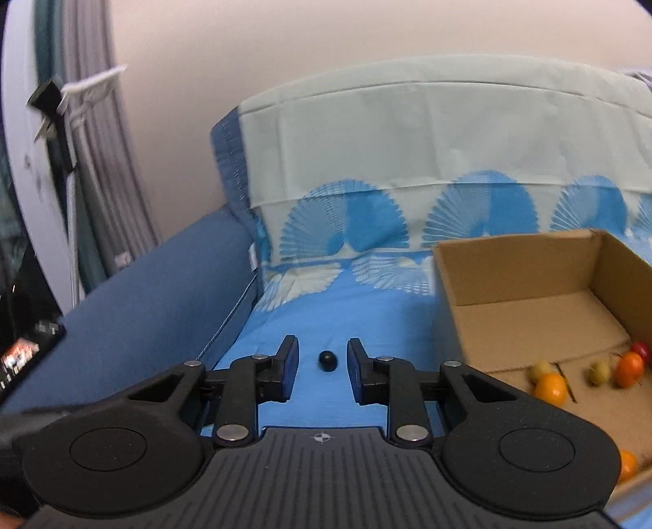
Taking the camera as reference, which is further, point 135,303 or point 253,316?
point 253,316

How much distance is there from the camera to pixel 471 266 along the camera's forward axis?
371 millimetres

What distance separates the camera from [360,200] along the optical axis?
59.6 cm

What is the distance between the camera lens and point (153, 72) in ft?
2.324

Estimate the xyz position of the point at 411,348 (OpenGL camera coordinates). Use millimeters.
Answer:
(122, -104, -394)

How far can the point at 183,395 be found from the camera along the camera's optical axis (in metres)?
0.069

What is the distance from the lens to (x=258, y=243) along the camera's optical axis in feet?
2.131

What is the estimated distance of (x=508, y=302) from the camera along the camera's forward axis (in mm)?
381

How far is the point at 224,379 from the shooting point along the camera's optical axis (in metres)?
0.086

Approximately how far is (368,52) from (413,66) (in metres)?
0.182

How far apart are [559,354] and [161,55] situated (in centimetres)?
118.7

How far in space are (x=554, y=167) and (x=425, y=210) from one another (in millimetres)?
326

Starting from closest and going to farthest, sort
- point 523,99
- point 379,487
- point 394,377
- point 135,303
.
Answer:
1. point 379,487
2. point 394,377
3. point 135,303
4. point 523,99

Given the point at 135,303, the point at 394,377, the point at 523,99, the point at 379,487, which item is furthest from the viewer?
the point at 523,99

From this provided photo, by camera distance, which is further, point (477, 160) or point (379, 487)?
point (477, 160)

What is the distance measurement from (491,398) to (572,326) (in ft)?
1.195

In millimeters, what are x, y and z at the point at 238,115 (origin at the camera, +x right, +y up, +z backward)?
(-191, 356, -608)

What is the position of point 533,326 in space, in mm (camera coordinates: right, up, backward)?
(275, -71, -324)

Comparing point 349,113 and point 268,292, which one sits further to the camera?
point 268,292

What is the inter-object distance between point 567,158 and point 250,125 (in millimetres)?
716

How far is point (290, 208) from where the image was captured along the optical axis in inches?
24.25

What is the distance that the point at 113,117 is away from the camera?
0.720 metres

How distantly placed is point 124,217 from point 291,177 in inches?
23.17
